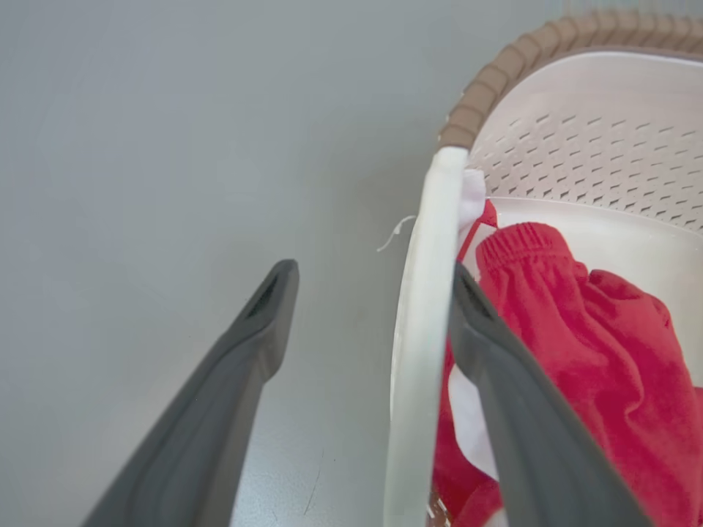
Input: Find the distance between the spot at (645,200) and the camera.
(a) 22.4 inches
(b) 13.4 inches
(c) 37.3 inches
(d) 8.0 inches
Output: (d)
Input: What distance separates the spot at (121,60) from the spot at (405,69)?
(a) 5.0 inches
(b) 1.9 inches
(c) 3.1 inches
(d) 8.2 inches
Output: (d)
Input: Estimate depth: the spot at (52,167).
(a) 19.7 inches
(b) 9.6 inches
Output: (b)
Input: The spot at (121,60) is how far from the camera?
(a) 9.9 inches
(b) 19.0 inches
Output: (a)
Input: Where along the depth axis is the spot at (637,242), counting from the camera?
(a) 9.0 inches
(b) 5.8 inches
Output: (a)
